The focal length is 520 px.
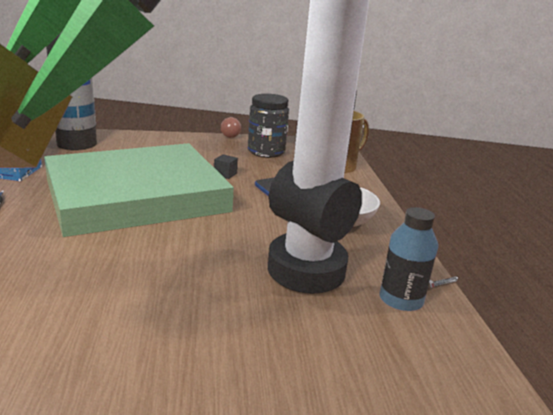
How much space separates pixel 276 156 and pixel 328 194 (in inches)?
18.47

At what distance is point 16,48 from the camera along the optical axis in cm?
35.4

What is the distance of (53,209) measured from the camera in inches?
29.55

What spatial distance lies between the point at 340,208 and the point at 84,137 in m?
0.59

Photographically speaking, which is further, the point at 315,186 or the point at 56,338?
the point at 315,186

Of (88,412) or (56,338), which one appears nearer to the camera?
(88,412)

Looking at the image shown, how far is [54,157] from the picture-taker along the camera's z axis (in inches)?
32.28

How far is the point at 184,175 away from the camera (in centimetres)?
79.5

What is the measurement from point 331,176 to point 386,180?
2236 millimetres

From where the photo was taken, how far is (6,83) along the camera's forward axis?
307mm

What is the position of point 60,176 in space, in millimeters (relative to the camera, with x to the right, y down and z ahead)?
(-318, -46, 755)

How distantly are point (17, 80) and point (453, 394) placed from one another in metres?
0.44

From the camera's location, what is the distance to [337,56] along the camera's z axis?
0.52m

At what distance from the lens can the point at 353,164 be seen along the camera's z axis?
3.197 feet

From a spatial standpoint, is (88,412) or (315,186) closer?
(88,412)

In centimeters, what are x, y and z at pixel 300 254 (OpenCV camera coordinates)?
(2.8, 5.4, 61.4)

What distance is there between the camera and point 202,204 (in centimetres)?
76.0
